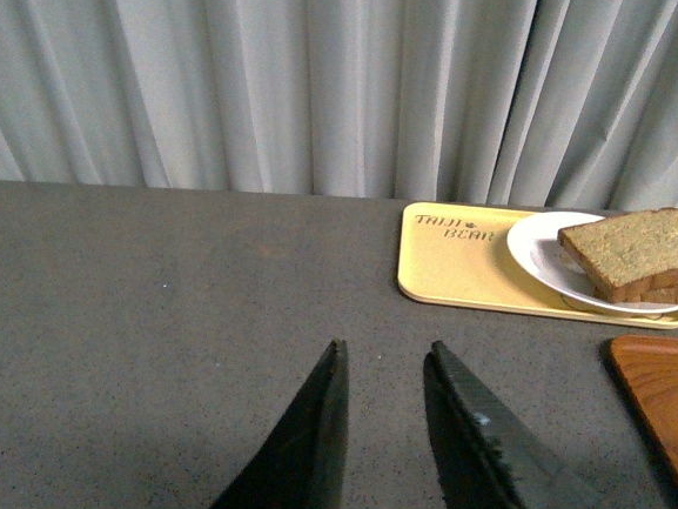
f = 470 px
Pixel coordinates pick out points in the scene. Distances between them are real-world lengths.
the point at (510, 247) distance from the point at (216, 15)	46.5 cm
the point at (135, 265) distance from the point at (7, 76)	37.0 cm
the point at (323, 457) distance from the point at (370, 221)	61.5 cm
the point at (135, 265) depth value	57.5 cm
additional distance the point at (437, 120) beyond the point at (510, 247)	9.6 cm
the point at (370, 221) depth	67.5 cm
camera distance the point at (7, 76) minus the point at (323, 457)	61.0 cm
